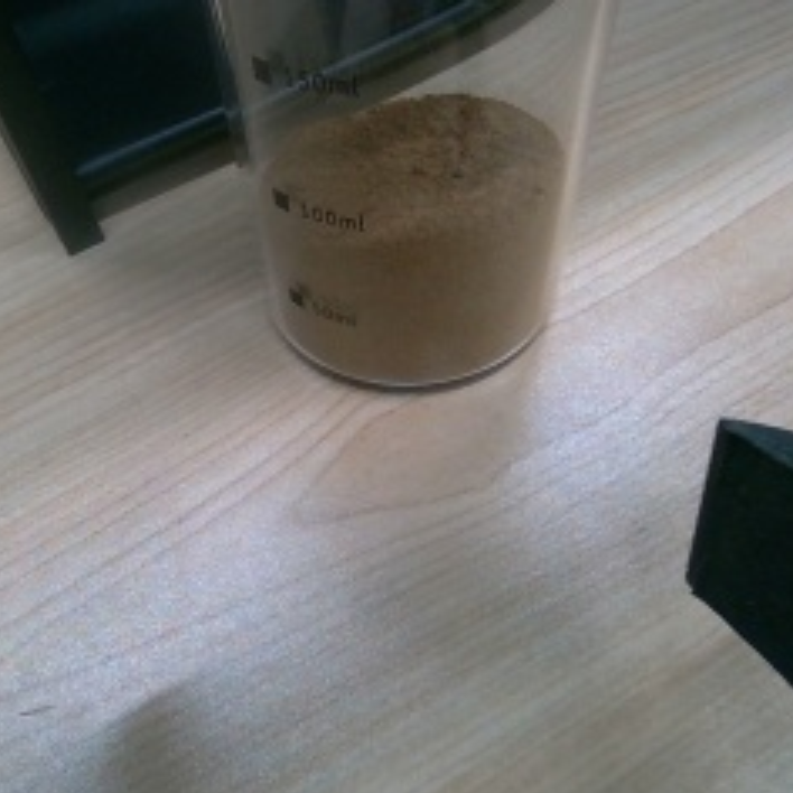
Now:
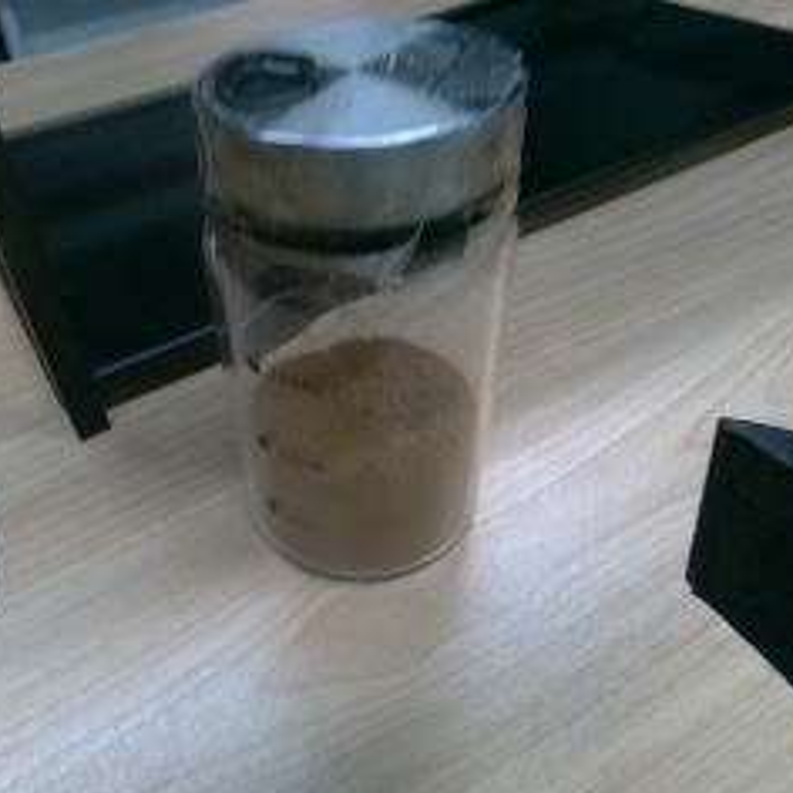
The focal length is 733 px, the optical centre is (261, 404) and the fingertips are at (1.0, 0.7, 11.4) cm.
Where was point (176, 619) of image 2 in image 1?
[185, 445]
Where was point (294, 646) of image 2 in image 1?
[328, 470]
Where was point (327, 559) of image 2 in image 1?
[369, 366]
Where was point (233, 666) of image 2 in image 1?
[255, 495]
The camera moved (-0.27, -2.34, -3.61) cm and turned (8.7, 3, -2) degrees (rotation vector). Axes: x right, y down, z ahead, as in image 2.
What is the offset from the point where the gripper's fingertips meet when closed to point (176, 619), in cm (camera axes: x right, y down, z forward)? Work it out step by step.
Match in image 1: (185, 445)
Lens distortion: small
With the camera's turn undone = (185, 445) rotated by (-8.7, -3, 2) degrees = (141, 556)
Shift in y = 556 - 619 = -63 px
Pixels from centre = 556 - 404 = 152 px
Depth = (focal length * move down - pixels from centre * move ahead) / shift = (733 * (-2.34) - 152 * (-3.61)) / (-63) = (-1715.22 - (-548.72)) / (-63) = -1166.5 / (-63) = 18.5 cm
Right of the camera = (x - centre x) * depth / focal length = (176 - 261) * 18.5 / 733 = -2.1 cm
Down from the camera = (y - centre y) * depth / focal length = (619 - 404) * 18.5 / 733 = 5.4 cm
From the fingertips = (right, down, depth) - fingertips = (-2.1, 5.4, 18.5) - (1.0, 0.7, 11.4) = (-3.1, 4.7, 7.1) cm
Between the fingers? no
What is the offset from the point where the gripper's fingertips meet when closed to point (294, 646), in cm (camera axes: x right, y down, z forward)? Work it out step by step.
Match in image 1: (328, 470)
Lens distortion: small
With the camera's turn undone = (328, 470) rotated by (-8.7, -3, 2) degrees = (286, 586)
Shift in y = 586 - 646 = -60 px
Pixels from centre = 586 - 404 = 182 px
Depth = (focal length * move down - pixels from centre * move ahead) / shift = (733 * (-2.34) - 182 * (-3.61)) / (-60) = (-1715.22 - (-657.02)) / (-60) = -1058.2 / (-60) = 17.6 cm
Right of the camera = (x - centre x) * depth / focal length = (294 - 261) * 17.6 / 733 = 0.8 cm
Down from the camera = (y - centre y) * depth / focal length = (646 - 404) * 17.6 / 733 = 5.8 cm
From the fingertips = (right, down, depth) - fingertips = (0.8, 5.8, 17.6) - (1.0, 0.7, 11.4) = (-0.2, 5.1, 6.2) cm
Between the fingers? no
